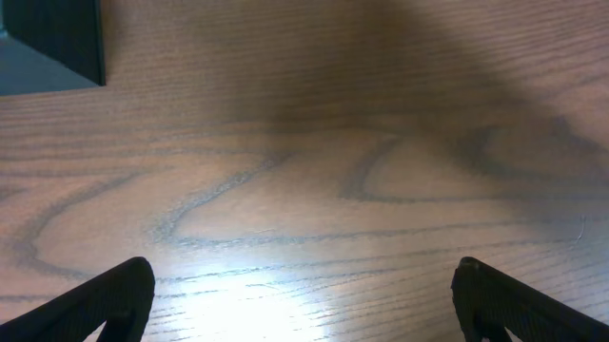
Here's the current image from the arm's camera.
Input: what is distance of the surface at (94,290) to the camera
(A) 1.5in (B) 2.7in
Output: B
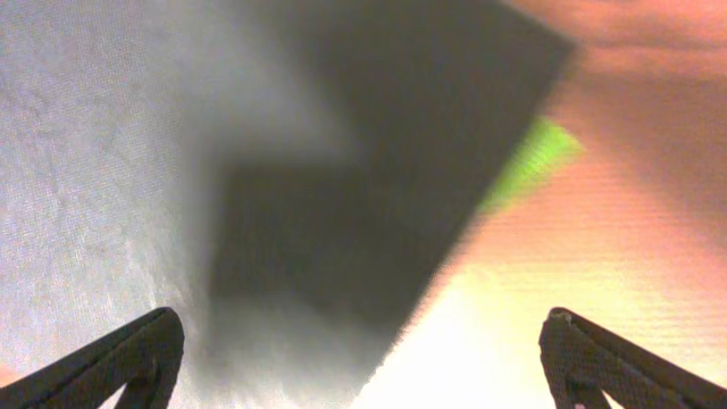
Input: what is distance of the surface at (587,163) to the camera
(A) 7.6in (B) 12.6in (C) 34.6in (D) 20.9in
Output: A
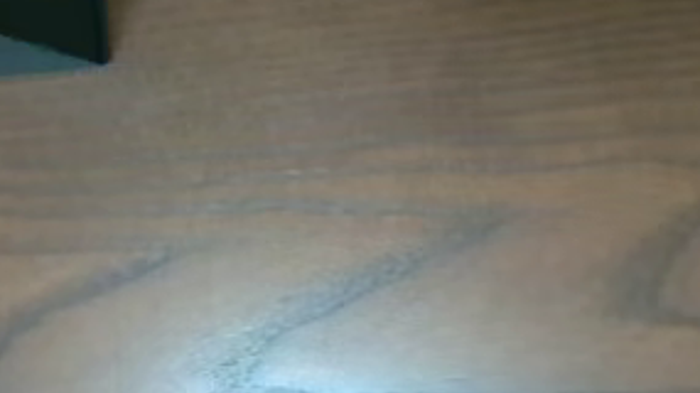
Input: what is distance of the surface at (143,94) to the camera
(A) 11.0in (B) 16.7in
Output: A
